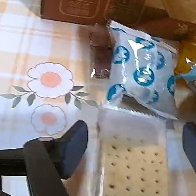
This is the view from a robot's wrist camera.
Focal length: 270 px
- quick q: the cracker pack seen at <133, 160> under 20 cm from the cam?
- yep
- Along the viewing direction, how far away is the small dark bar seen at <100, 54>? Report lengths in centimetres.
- Around 24.0 cm.
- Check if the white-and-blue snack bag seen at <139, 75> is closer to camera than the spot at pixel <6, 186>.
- nope
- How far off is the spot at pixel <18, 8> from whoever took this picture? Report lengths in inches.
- Somewhere near 10.1 in.
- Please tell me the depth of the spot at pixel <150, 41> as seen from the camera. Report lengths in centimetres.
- That's 21.1 cm.
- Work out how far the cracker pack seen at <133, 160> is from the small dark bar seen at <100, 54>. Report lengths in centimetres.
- 11.0 cm
